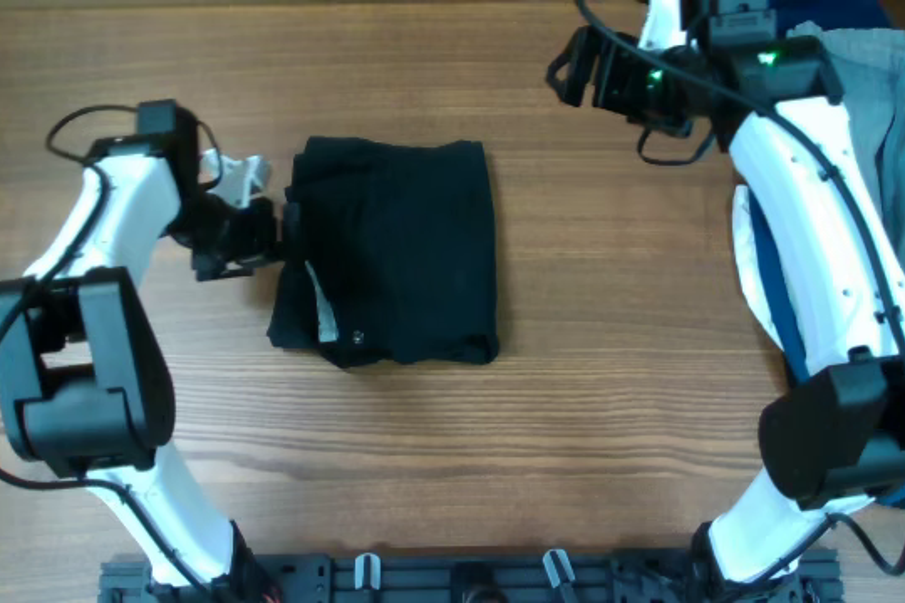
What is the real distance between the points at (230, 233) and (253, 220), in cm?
3.5
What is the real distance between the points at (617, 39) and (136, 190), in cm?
41.6
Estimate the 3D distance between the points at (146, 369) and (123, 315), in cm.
4.5
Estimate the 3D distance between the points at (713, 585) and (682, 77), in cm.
45.1
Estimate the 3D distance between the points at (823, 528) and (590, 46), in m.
0.432
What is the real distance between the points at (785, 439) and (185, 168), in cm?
52.5
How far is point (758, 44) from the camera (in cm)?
52.2
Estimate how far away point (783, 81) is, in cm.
50.4
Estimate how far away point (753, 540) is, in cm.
61.3
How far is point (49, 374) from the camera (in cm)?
50.3
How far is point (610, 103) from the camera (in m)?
0.667
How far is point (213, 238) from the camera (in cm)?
77.2
